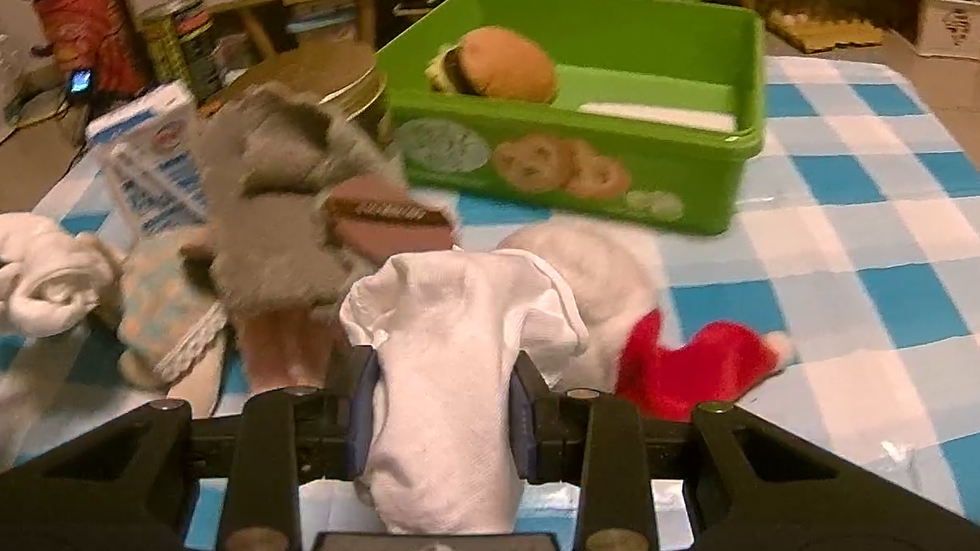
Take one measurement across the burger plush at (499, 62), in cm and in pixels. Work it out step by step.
Actual size ~ 7.6 cm
Endpoints: (436, 56), (555, 68)
Apparent size = sqrt((555 - 436)**2 + (68 - 56)**2) = 120 px
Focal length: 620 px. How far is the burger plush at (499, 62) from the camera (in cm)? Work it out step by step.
Distance = focal length * actual size / apparent size = 620 * 7.6 / 120 = 39.3 cm
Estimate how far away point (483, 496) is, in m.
0.11
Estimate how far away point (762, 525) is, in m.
0.05
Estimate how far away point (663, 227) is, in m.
0.32
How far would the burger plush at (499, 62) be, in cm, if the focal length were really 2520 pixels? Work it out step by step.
Distance = focal length * actual size / apparent size = 2520 * 7.6 / 120 = 159.6 cm
